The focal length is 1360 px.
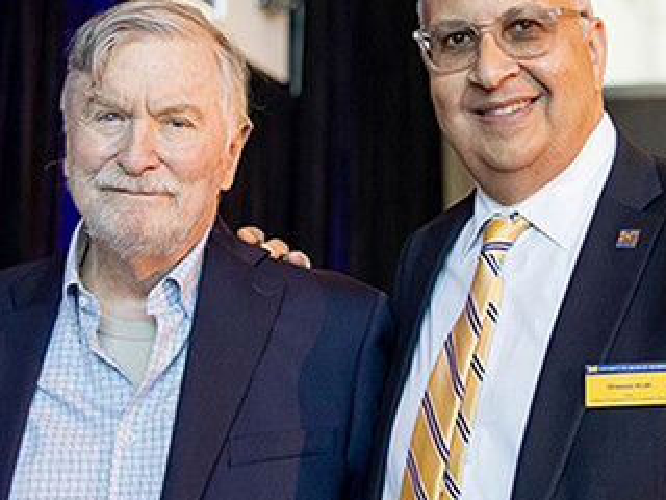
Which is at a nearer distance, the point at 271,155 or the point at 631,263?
the point at 631,263

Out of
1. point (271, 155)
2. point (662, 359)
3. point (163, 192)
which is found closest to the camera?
point (662, 359)

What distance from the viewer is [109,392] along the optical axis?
6.46 feet

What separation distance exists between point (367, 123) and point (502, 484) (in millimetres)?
7011

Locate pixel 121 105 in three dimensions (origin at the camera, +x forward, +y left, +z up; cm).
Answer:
(201, 31, 21)

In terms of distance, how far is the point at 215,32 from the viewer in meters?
2.10

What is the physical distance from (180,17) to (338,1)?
19.5 feet

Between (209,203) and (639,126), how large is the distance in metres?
7.62

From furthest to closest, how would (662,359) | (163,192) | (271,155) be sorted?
(271,155)
(163,192)
(662,359)

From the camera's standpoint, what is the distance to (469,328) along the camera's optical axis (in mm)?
1866

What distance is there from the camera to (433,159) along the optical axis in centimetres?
1070

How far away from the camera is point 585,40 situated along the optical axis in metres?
1.97

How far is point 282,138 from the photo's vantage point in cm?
728

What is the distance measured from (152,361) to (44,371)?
0.18 metres

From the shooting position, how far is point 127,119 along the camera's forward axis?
202 centimetres

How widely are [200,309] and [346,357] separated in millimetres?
234

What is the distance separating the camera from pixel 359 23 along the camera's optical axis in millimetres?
8347

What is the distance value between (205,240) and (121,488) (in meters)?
0.42

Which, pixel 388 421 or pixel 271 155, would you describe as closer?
pixel 388 421

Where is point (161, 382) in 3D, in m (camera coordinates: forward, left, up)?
(1.96, 0.25, -0.19)

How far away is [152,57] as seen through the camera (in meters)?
2.01

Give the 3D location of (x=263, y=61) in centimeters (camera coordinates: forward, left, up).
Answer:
(689, 35, 94)

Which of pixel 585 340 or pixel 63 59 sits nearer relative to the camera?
pixel 585 340
